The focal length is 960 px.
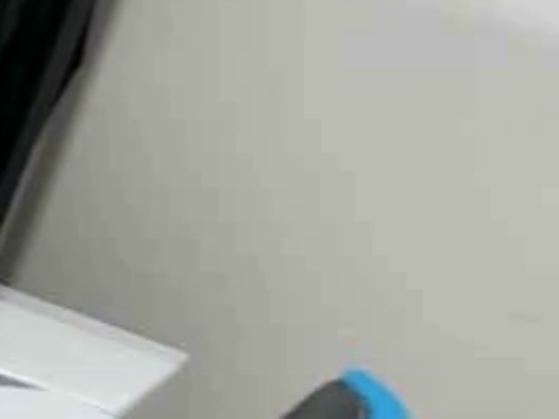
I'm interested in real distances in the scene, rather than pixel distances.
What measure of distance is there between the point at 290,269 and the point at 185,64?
0.464 feet

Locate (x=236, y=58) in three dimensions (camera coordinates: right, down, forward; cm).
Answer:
(-2.4, -8.7, 57.4)

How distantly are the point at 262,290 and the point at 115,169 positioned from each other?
121 millimetres

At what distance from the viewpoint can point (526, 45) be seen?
50.9cm

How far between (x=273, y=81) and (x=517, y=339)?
0.204 meters

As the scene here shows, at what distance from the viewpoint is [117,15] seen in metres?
0.609

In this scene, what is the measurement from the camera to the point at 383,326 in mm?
509

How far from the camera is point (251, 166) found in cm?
55.7

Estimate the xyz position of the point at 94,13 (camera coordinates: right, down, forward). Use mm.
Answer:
(-109, -116, 604)

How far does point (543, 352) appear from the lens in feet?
1.560

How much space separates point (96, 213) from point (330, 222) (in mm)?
148

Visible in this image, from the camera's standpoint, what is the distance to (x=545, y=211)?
0.489 meters

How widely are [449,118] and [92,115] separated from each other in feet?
0.724

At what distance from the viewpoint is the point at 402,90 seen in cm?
53.0

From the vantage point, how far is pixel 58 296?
58.7 centimetres

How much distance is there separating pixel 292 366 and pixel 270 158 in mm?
119

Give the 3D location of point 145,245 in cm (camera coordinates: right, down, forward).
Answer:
(-7.8, 2.2, 57.3)

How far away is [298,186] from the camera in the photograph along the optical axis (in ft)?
1.783
